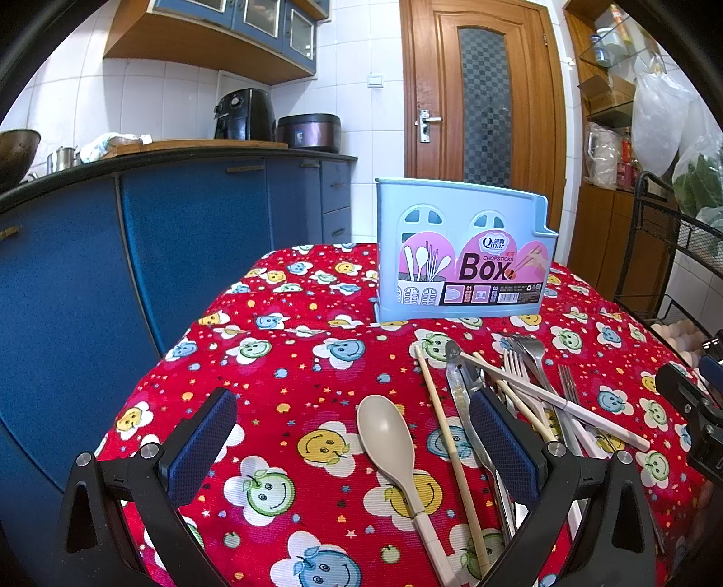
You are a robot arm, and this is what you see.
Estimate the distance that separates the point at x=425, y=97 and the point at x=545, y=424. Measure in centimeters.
Approximately 147.7 centimeters.
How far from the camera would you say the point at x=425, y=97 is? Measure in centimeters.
About 106.2 centimeters.
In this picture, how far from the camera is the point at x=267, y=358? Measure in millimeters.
Estimated at 207 millimeters.
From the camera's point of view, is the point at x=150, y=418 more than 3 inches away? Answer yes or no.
Yes.
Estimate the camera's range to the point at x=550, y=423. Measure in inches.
Roughly 5.5 inches from the viewpoint.
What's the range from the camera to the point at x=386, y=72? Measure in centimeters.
I'd say 105.9 centimeters.
